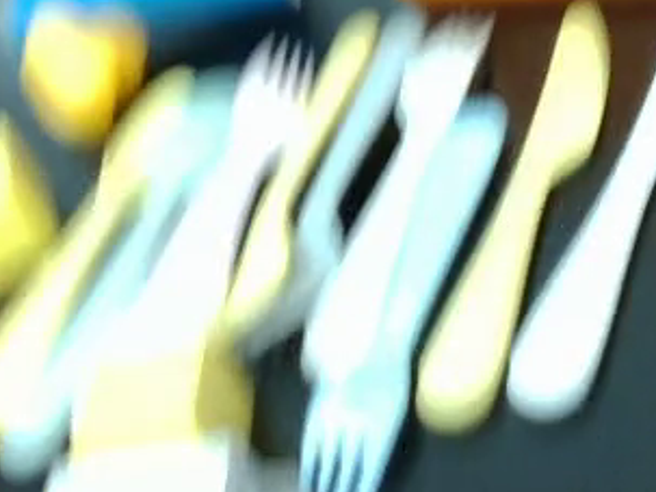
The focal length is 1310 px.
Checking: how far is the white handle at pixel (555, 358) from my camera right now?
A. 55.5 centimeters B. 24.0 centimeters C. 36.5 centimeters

C.

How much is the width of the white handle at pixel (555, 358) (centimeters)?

2.1 centimeters

